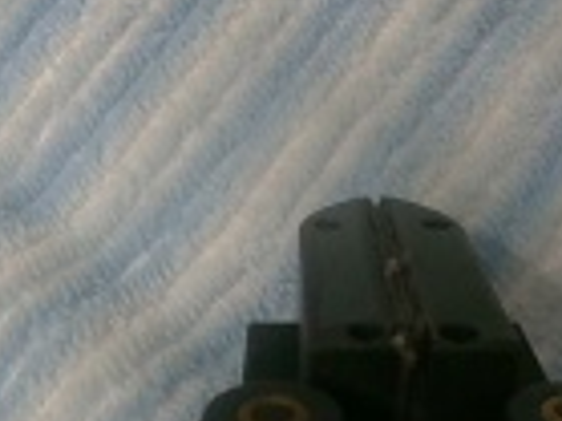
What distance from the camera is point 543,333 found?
0.10 meters

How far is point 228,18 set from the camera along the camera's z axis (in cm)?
13.5

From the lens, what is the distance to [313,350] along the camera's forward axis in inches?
3.08

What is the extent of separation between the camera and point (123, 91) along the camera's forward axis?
13.4cm

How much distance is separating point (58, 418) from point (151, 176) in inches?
1.44

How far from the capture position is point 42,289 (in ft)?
0.41

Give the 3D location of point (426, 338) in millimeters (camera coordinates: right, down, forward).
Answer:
(13, 11, 79)

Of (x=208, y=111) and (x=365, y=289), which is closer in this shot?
(x=365, y=289)

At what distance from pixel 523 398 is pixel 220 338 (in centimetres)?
4.9

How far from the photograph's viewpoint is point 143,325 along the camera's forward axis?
0.12 meters

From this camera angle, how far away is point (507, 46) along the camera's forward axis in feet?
0.41

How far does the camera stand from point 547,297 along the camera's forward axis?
111 millimetres

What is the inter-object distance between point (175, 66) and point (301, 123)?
0.02 metres

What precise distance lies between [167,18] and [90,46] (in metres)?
0.01

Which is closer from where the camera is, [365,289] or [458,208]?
[365,289]

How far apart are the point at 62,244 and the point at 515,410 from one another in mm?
76

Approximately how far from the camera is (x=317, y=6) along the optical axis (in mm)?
133

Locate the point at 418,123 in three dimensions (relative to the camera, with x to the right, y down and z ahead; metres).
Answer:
(0.020, -0.012, 0.125)

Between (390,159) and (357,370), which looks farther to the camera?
(390,159)

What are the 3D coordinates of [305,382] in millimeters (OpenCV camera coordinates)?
(2, 16, 79)

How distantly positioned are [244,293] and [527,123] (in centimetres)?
4.5
